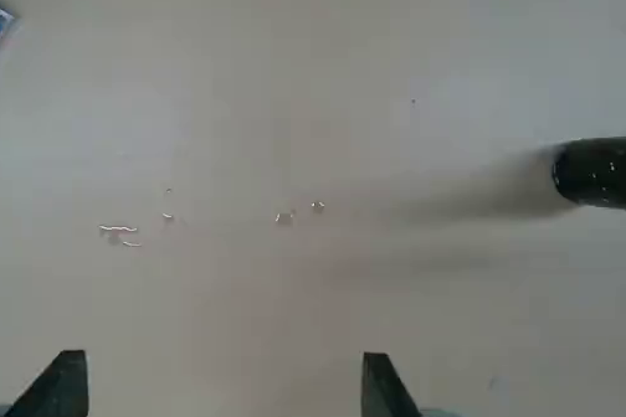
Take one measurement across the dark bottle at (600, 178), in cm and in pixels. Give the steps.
Real size ≈ 8.0 cm
Edges: (600, 139), (600, 206)
Size in pixels = 206 − 139 = 67 px
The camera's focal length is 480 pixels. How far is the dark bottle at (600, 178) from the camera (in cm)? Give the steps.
Depth = focal length × real size / size in pixels = 480 × 8.0 / 67 = 57.3 cm
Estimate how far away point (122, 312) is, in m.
0.649
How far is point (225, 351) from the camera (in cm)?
65.4
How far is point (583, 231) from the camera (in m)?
0.640
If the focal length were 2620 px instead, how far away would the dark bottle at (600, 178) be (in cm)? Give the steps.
Depth = focal length × real size / size in pixels = 2620 × 8.0 / 67 = 312.8 cm
